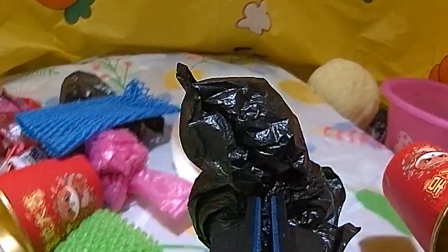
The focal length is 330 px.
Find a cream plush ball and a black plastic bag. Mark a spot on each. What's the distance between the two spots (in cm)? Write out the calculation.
Cream plush ball: pixel (345, 84), depth ≈ 55.6 cm
Black plastic bag: pixel (241, 134), depth ≈ 11.8 cm
Offset in the image plane ≈ 16.6 cm
Depth offset = 55.6 - 11.8 = 43.8 cm
Distance = √(offset in the image plane² + depth offset²) = √(16.6² + 43.8²) = 46.8 cm
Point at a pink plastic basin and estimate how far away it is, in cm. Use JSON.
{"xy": [428, 123], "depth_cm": 33.6}
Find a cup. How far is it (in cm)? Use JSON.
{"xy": [443, 197], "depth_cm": 14.0}
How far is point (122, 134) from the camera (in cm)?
25.1
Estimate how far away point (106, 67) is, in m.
0.465
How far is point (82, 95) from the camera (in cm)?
32.2
